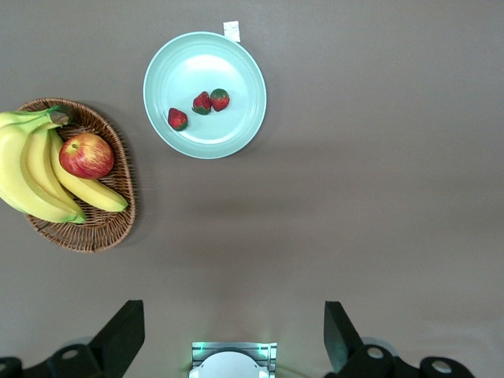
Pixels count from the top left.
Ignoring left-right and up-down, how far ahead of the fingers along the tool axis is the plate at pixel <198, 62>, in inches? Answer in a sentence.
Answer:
To be level with the plate at pixel <198, 62>, the gripper must still advance 13.8 inches.
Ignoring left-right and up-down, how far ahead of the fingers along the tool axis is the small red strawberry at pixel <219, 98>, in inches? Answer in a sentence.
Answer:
To be level with the small red strawberry at pixel <219, 98>, the gripper must still advance 13.6 inches.
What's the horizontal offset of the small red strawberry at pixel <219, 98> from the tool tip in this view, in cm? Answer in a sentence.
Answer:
The lateral offset of the small red strawberry at pixel <219, 98> from the gripper fingertips is 4.7 centimetres left.
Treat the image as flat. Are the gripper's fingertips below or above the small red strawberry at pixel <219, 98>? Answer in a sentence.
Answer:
In the image, the gripper's fingertips are below the small red strawberry at pixel <219, 98>.
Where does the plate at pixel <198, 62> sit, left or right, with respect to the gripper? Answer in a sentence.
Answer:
Compared with the jaws, the plate at pixel <198, 62> is off to the left.
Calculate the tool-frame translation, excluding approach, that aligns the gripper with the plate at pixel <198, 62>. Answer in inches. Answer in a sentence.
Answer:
To center the plate at pixel <198, 62> on the tool axis, the gripper moves 3.2 inches left and 9.6 inches up.
